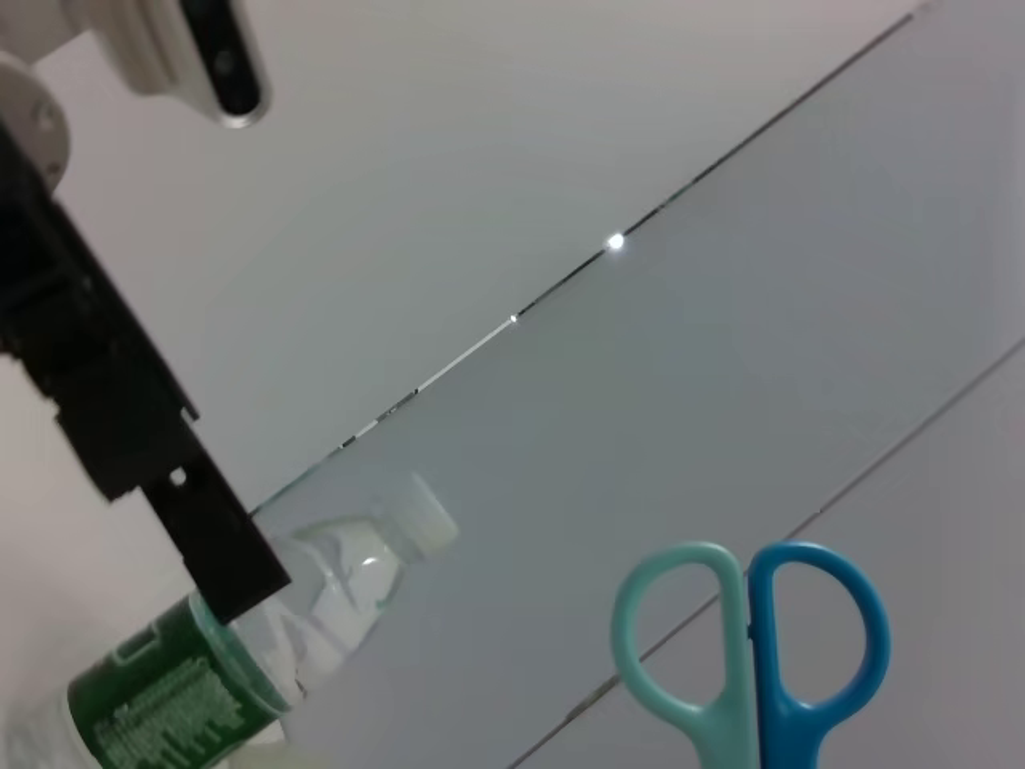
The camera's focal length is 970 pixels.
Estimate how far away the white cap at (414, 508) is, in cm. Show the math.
Actual size ≈ 3.1 cm
Opposite edges: (397, 485), (443, 548)
Size in pixels = √((443 - 397)² + (548 - 485)²) = 78 px
Distance = focal length · actual size / size in pixels = 970 · 3.1 / 78 = 38.6 cm
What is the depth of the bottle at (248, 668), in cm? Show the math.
Actual size ≈ 5.6 cm
Opposite edges: (193, 593), (281, 713)
Size in pixels = √((281 - 193)² + (713 - 593)²) = 149 px
Distance = focal length · actual size / size in pixels = 970 · 5.6 / 149 = 36.5 cm
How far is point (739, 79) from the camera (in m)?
0.930
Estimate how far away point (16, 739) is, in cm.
35.7
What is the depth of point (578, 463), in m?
0.744
